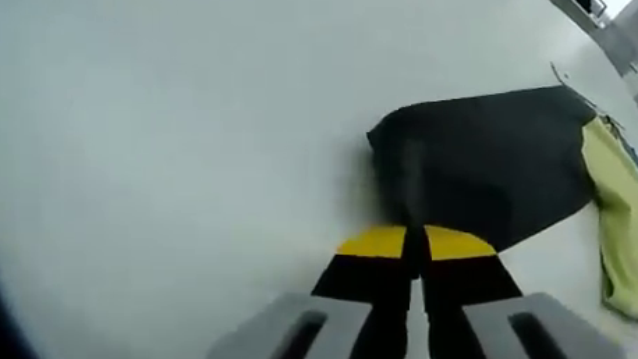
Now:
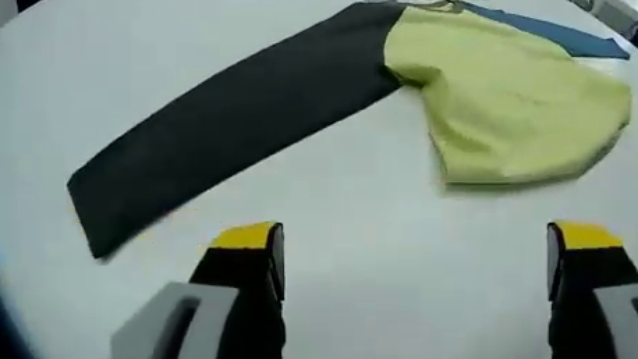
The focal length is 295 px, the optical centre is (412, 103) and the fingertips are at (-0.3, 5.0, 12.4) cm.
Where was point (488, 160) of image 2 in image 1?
[630, 297]
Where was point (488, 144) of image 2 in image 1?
[633, 284]
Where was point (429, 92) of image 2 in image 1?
[610, 218]
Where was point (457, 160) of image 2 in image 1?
[620, 290]
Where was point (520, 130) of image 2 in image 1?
out of view
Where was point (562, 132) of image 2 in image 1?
out of view
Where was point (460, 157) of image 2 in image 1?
[621, 288]
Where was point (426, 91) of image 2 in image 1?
[607, 215]
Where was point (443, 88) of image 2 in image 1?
[625, 225]
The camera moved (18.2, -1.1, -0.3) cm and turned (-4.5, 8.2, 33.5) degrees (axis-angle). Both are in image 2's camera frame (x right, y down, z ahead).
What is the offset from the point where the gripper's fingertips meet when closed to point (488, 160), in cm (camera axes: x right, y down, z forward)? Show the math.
In image 1: (630, 297)
Lens distortion: too large to triangulate
Depth ≈ 21.3 cm
Right of the camera ≈ 5.7 cm
Down from the camera ≈ 4.3 cm
Offset = (right, down, depth) - fingertips = (5.7, 4.3, 21.3) - (-0.3, 5.0, 12.4) = (6.0, -0.7, 8.9) cm
If I closed now, would that point be between the fingertips? no
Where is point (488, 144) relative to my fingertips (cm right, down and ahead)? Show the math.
In image 1: (633, 284)
Lens distortion: too large to triangulate
Depth ≈ 23.0 cm
Right of the camera ≈ 6.1 cm
Down from the camera ≈ 3.3 cm
Offset = (right, down, depth) - fingertips = (6.1, 3.3, 23.0) - (-0.3, 5.0, 12.4) = (6.4, -1.7, 10.6) cm
If I closed now, would that point be between the fingertips? no
